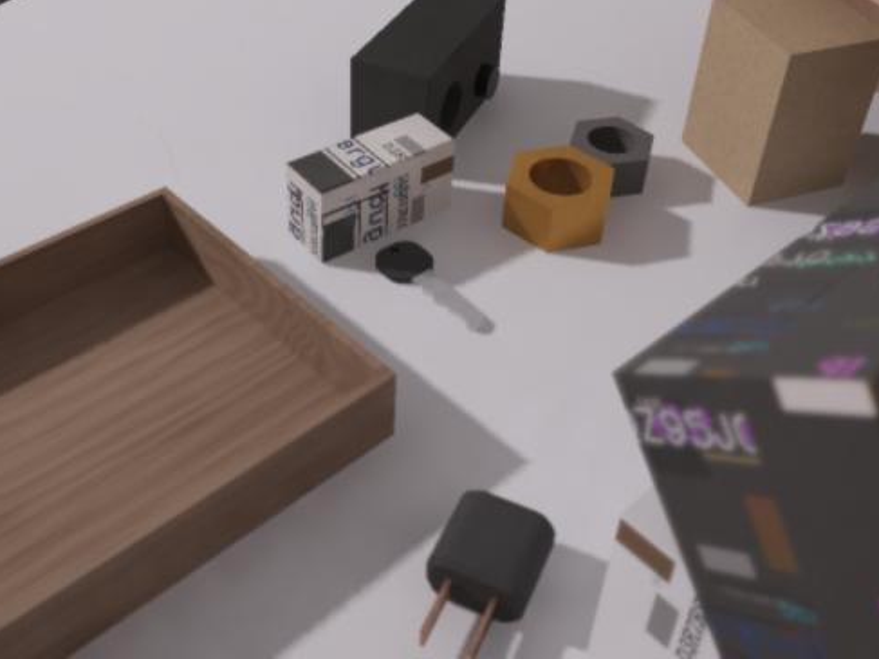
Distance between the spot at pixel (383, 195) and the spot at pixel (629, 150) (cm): 11 centimetres
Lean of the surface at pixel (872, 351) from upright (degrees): 53 deg
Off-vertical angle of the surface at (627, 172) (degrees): 1 deg
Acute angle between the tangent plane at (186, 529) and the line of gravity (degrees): 0 deg
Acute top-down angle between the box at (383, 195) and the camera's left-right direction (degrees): 38 deg
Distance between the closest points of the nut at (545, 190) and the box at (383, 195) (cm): 2 centimetres
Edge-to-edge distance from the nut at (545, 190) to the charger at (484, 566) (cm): 13 centimetres
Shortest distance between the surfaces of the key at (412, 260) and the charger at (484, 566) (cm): 8 centimetres
